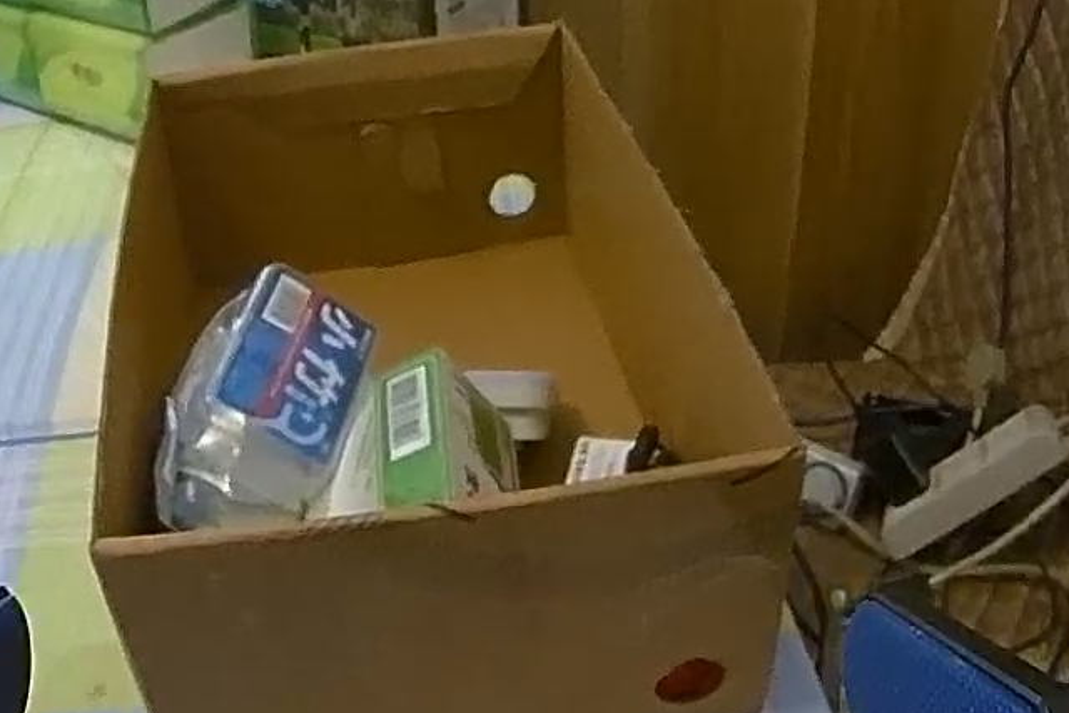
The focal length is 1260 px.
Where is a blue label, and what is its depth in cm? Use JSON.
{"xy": [273, 398], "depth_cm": 46.3}
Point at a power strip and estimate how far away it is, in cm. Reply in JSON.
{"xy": [974, 470], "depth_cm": 86.3}
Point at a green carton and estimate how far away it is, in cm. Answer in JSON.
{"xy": [423, 438], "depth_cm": 44.6}
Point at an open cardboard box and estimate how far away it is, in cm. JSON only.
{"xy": [441, 647], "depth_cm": 38.7}
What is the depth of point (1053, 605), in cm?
85.4
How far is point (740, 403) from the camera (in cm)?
42.3
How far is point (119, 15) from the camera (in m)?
0.784
